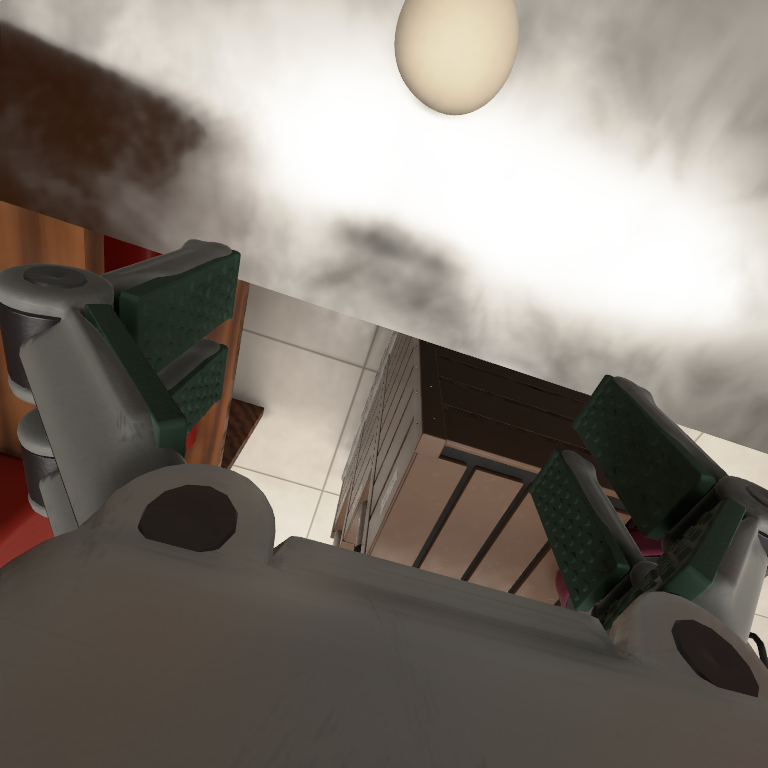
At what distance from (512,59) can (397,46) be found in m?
0.054

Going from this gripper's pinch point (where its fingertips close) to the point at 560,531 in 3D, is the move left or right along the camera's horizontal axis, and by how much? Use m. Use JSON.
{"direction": "right", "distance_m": 0.047}

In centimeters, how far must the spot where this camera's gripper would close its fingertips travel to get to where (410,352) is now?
62.5

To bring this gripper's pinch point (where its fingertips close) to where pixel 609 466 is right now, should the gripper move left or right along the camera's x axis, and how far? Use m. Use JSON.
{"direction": "right", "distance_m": 0.055}

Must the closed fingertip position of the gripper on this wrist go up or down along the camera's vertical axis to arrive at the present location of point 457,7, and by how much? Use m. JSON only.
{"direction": "up", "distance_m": 0.159}

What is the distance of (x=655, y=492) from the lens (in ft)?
0.303

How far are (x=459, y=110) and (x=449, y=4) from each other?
40 millimetres

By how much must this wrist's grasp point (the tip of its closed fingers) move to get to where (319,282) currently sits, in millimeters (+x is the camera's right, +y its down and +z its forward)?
(-50, -69, 142)

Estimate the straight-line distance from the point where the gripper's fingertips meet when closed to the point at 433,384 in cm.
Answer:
42.7

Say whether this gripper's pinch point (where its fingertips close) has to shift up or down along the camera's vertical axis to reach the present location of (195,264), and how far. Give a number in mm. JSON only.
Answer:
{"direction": "up", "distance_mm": 28}

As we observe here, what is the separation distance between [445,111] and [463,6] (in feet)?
0.129

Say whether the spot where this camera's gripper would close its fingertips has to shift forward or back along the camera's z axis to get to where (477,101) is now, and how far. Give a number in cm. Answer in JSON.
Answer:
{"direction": "forward", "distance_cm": 6.6}

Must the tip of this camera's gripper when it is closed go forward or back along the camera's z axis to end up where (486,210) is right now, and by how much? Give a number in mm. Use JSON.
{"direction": "forward", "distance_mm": 114}

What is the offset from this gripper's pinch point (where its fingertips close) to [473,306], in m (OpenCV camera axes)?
(0.055, -0.053, 0.143)

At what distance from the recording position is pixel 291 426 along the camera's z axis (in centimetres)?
150.6

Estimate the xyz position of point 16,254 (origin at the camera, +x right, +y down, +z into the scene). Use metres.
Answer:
(-0.328, -0.116, 0.357)

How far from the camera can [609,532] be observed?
0.349 feet

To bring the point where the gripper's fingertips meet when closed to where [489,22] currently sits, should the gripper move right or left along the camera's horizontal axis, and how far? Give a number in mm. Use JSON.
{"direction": "right", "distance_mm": 39}

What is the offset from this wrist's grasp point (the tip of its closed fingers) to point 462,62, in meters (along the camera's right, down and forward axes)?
(0.029, -0.143, 0.049)

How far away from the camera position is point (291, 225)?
0.254 meters
